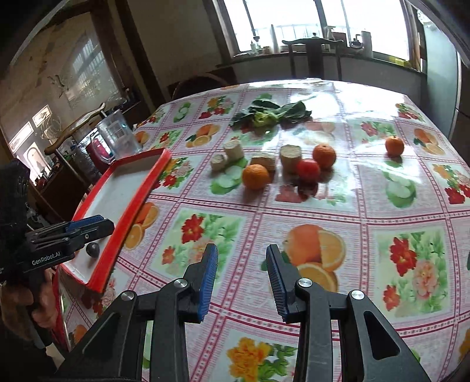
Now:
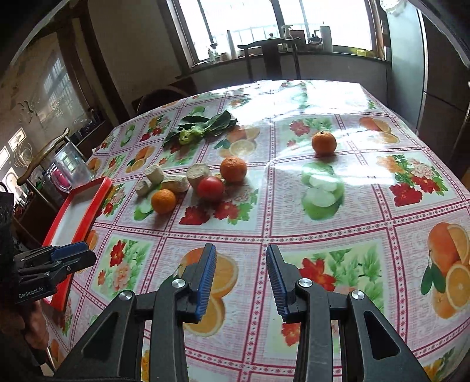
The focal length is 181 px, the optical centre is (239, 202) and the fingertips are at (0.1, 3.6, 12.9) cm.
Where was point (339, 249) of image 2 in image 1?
[417, 231]
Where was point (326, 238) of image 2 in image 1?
[408, 222]
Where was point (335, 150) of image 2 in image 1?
[403, 154]
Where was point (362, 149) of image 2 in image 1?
[421, 156]
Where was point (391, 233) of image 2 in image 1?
[448, 222]
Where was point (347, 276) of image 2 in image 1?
[424, 252]
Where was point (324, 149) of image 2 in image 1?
[396, 151]
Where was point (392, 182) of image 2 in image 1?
[445, 185]
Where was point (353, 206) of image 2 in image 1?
[423, 200]
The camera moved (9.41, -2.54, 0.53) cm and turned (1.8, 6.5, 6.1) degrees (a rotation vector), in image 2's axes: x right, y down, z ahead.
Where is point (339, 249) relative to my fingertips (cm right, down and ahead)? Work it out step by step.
Match in image 1: (417, 231)
Lens distortion: too large to triangulate
Estimated depth ≈ 13.8 cm
Right of the camera ≈ 8.8 cm
Down from the camera ≈ 4.2 cm
Offset = (right, down, depth) − fingertips = (8.8, 4.2, 13.8) − (0.1, 3.6, 12.9) = (8.7, 0.6, 0.9) cm
Is that point where the fingertips would close? no
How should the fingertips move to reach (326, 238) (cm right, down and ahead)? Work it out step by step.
Match in image 1: (408, 222)
Lens distortion: too large to triangulate
Estimated depth ≈ 15.1 cm
Right of the camera ≈ 8.0 cm
Down from the camera ≈ 3.4 cm
Offset = (right, down, depth) − fingertips = (8.0, 3.4, 15.1) − (0.1, 3.6, 12.9) = (7.9, -0.2, 2.2) cm
Is that point where the fingertips would close? no
